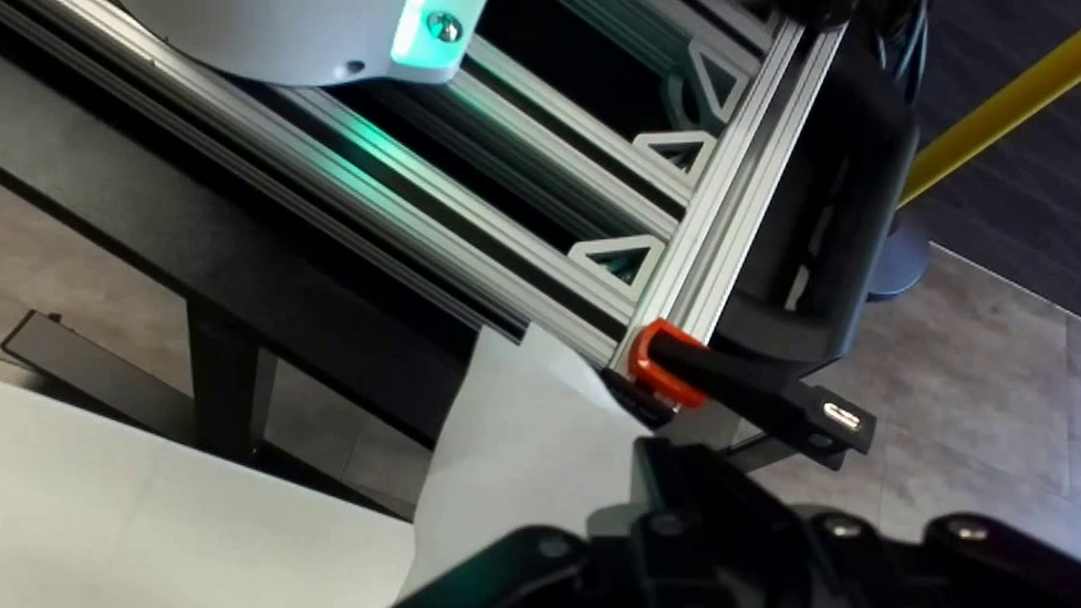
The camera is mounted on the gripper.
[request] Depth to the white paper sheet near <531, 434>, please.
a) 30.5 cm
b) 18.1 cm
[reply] b
